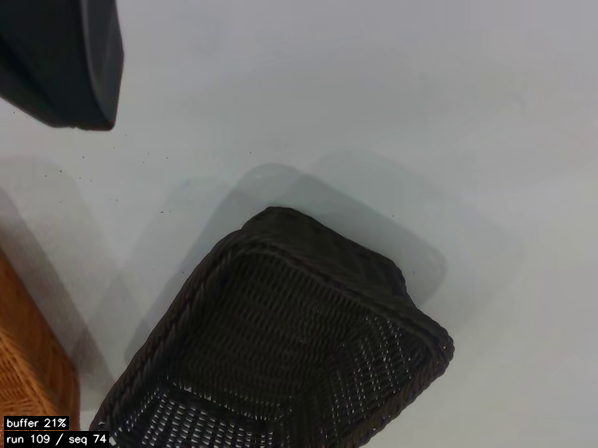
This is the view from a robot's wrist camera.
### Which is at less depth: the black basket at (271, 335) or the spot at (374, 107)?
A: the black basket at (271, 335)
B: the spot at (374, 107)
B

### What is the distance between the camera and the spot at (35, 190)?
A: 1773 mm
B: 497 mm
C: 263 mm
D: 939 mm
B

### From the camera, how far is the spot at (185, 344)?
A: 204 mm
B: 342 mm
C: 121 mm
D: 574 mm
D

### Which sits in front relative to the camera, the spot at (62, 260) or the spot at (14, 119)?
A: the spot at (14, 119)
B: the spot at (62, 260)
A

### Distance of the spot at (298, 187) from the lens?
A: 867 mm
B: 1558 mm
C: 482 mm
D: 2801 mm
C

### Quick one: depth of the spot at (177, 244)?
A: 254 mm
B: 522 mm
B

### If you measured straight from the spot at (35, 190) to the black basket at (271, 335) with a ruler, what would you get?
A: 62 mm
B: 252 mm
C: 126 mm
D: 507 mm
B

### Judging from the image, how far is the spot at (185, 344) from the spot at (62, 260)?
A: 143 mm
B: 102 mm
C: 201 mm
A

